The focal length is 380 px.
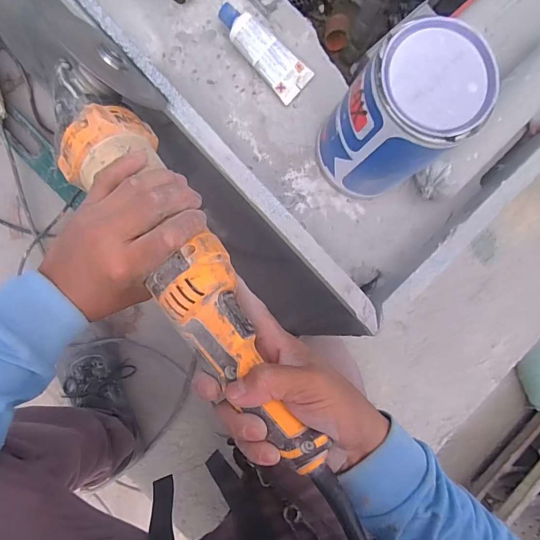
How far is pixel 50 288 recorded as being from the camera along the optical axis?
0.859ft

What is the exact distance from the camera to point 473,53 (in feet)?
1.073

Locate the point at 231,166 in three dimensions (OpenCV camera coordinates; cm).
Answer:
(-3.9, -9.4, 36.3)

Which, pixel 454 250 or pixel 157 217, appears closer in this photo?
pixel 157 217

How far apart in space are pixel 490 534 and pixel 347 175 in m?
0.319

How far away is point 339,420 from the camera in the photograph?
232 millimetres

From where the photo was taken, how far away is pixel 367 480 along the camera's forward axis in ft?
0.852

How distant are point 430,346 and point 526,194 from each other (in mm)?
421

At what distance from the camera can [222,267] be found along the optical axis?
270 millimetres

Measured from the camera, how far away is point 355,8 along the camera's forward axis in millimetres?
1784

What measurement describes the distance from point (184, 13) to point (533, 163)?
39.7 centimetres

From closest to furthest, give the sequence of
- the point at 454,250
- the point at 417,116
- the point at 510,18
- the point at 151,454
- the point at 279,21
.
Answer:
the point at 417,116
the point at 454,250
the point at 279,21
the point at 510,18
the point at 151,454

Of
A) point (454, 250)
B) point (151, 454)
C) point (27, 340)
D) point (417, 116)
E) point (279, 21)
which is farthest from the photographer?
point (151, 454)

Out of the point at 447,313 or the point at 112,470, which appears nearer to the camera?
the point at 112,470

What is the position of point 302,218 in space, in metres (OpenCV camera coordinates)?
(0.031, -0.051, 0.411)

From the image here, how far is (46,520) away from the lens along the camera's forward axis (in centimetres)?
30.2

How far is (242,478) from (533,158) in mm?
516

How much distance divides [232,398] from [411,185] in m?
0.324

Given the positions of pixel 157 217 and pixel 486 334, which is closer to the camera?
pixel 157 217

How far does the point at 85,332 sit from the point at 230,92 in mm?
472

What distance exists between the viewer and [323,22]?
1.818m

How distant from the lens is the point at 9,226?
71.7cm

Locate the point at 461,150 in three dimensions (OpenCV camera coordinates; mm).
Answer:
(187, -116, 413)
